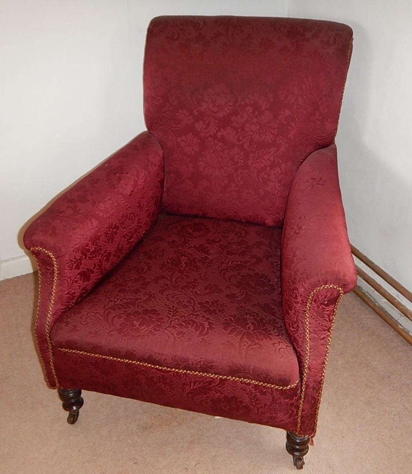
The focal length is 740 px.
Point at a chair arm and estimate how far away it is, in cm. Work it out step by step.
Position in the image: (314, 271)
Edge pixels: (307, 432), (319, 150)
Span in the image = √((319 − 307)² + (432 − 150)²) = 282 px
Actual span ≈ 61.4 cm
Depth = focal length × actual span / span in the image = 740 × 61.4 / 282 = 161.1 cm
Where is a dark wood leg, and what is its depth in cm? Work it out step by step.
Position in the image: (71, 403)
Edge pixels: (69, 389), (74, 424)
Span in the image = √((74 − 69)² + (424 − 389)²) = 35 px
Actual span ≈ 8.7 cm
Depth = focal length × actual span / span in the image = 740 × 8.7 / 35 = 183.9 cm
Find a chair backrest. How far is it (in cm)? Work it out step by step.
Position in the image: (240, 107)
Edge pixels: (176, 213), (296, 19)
Span in the image = √((296 − 176)² + (213 − 19)²) = 228 px
Actual span ≈ 60.7 cm
Depth = focal length × actual span / span in the image = 740 × 60.7 / 228 = 197.0 cm
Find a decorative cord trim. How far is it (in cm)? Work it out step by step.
Position in the image: (178, 370)
Edge pixels: (57, 347), (292, 387)
Span in the image = √((292 − 57)² + (387 − 347)²) = 238 px
Actual span ≈ 53.4 cm
Depth = focal length × actual span / span in the image = 740 × 53.4 / 238 = 166.0 cm
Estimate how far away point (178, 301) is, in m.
1.716
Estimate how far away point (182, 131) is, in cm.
201.6
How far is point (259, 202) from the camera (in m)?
2.002
